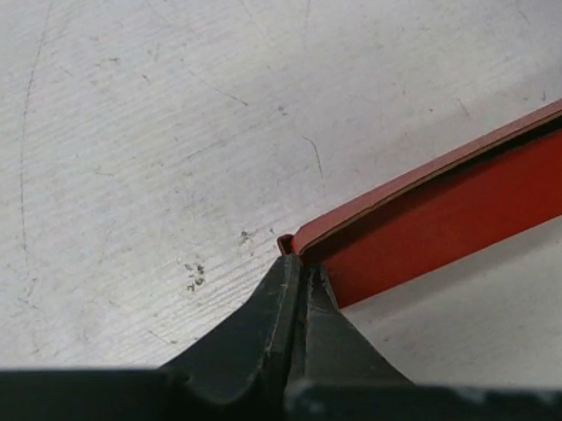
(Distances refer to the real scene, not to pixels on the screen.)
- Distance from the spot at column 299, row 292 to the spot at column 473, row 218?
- I'd say 6.3 cm.
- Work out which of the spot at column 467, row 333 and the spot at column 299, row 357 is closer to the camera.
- The spot at column 299, row 357 is closer to the camera.
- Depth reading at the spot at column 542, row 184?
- Maybe 15.3 cm.
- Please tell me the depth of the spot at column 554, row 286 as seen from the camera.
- Around 22.3 cm.
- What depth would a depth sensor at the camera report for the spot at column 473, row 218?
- 15.4 cm from the camera.
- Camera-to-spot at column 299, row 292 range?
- Estimated at 11.8 cm.
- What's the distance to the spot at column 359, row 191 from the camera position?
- About 23.9 cm from the camera.
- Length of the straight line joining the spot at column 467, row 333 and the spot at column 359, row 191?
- About 7.4 cm apart.
